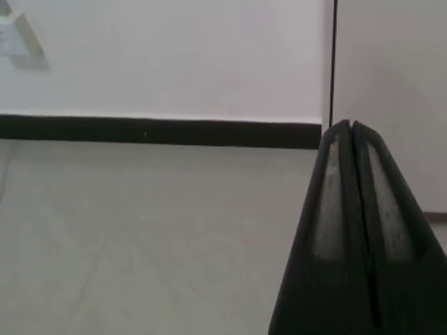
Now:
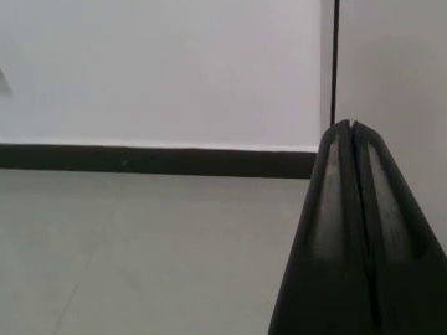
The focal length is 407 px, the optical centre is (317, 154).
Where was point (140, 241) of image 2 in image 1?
[162, 199]
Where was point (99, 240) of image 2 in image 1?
[126, 198]
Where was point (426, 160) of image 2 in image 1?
[406, 106]
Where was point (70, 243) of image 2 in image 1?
[100, 201]
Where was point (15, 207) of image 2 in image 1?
[49, 172]
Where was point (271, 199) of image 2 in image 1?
[276, 165]
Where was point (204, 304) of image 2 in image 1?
[220, 250]
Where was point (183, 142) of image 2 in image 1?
[198, 114]
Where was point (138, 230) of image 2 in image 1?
[160, 190]
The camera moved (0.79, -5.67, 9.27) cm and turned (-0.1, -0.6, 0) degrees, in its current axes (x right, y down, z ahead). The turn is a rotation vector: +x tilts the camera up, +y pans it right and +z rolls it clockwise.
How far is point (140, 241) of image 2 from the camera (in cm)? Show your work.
In image 1: (162, 199)
Lens distortion: small
Corrected for the turn = (162, 199) rotated by (0.1, 0.6, 0) degrees = (167, 198)
Parallax in y = 198 − 241 = -43 px
Pixels from centre = 198 − 154 = 44 px
Depth = (focal length × move down − pixels from centre × move ahead) / parallax = (407 × (-5.67) − 44 × 9.27) / (-43) = (-2307.69 − 407.88) / (-43) = -2715.57 / (-43) = 63.2 cm
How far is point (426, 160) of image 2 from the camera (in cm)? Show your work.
In image 1: (406, 106)
Lens distortion: small
Corrected for the turn = (406, 106) rotated by (0.1, 0.6, 0) degrees = (410, 105)
Parallax in y = 105 − 160 = -55 px
Pixels from centre = 105 − 154 = -49 px
Depth = (focal length × move down − pixels from centre × move ahead) / parallax = (407 × (-5.67) − (-49) × 9.27) / (-55) = (-2307.69 − (-454.23)) / (-55) = -1853.46 / (-55) = 33.7 cm
